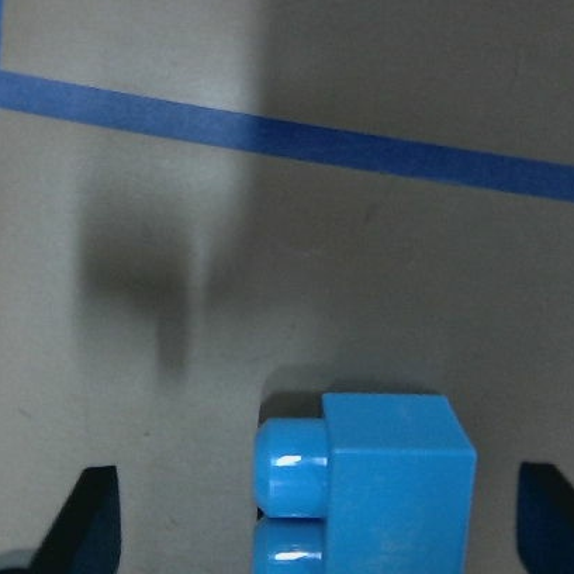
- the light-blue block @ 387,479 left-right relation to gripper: Right
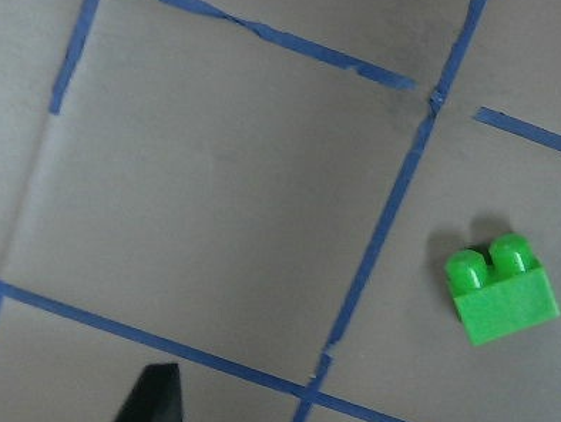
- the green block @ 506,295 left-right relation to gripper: Right
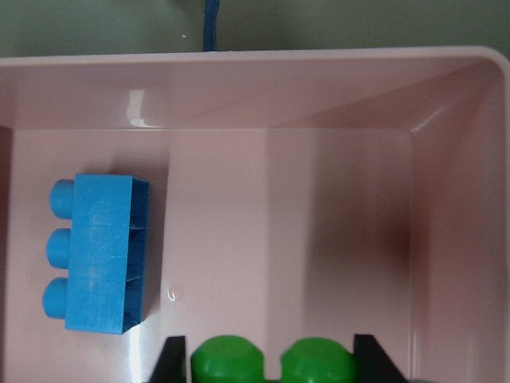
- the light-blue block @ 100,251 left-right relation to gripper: Left
